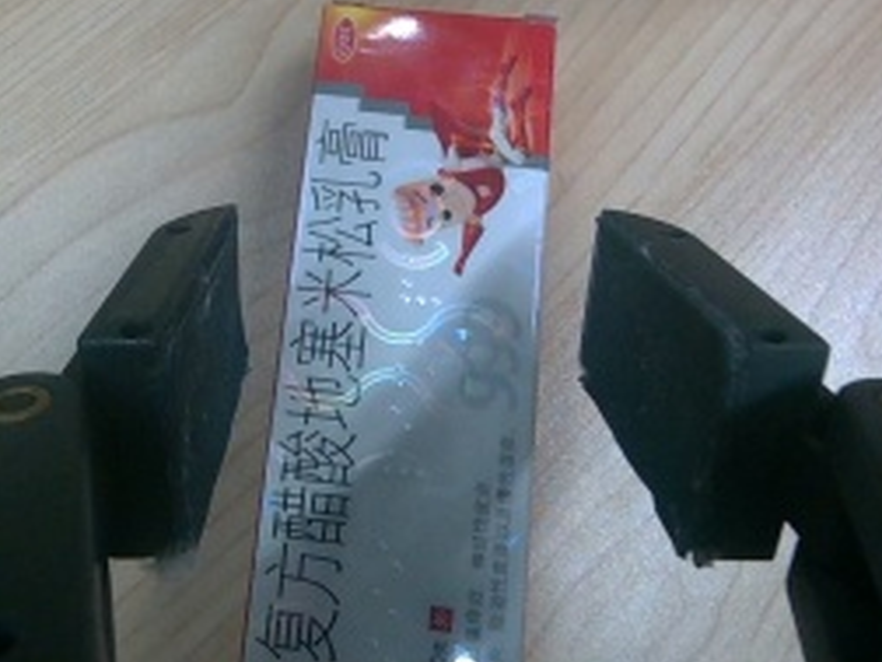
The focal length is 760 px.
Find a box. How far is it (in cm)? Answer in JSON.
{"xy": [390, 562], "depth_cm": 10.7}
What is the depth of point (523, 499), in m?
0.108
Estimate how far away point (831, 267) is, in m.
0.137
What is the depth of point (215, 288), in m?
0.091
